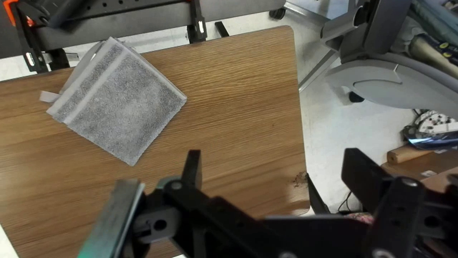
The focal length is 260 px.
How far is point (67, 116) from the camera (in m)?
0.446
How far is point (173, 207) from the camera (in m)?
0.108
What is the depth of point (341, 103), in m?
1.605
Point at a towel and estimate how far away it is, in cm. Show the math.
Pixel: (118, 104)
Endpoints: (88, 139), (150, 64)
Apparent size = √((150 - 88)² + (139 - 64)²) = 97 px
Physical size ≈ 17.6 cm
Depth = focal length · physical size / apparent size = 260 · 17.6 / 97 = 47.2 cm
